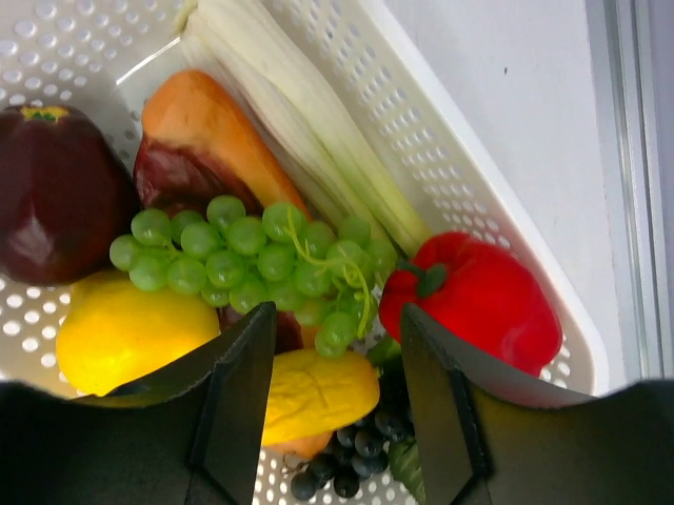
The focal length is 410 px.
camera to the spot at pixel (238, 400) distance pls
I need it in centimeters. about 9.6 cm
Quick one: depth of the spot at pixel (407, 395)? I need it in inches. about 10.1 in
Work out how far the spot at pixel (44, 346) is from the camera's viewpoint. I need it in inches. about 8.3 in
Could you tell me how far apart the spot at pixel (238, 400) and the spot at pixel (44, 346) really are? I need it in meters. about 0.173 m
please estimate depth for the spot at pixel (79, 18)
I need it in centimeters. about 18.5 cm
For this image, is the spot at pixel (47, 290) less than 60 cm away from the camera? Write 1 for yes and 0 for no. 1
